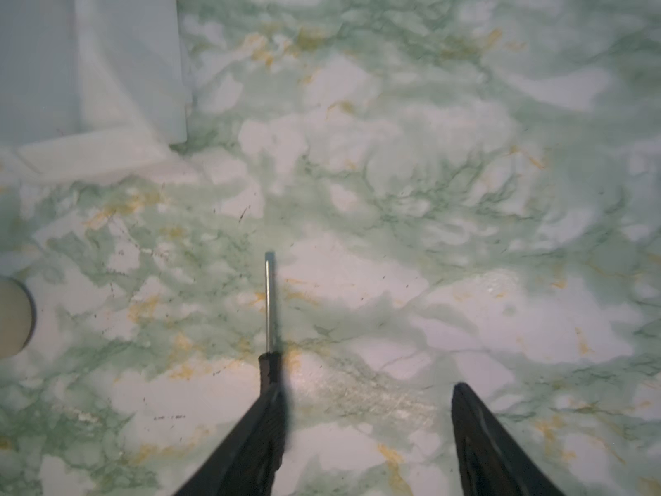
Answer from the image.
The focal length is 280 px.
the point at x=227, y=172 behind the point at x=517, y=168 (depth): 0.040 metres.
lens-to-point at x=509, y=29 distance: 0.187 metres.
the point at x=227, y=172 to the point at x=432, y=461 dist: 0.248 metres.
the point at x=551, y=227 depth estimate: 0.179 metres.
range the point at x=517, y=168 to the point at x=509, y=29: 0.096 metres.
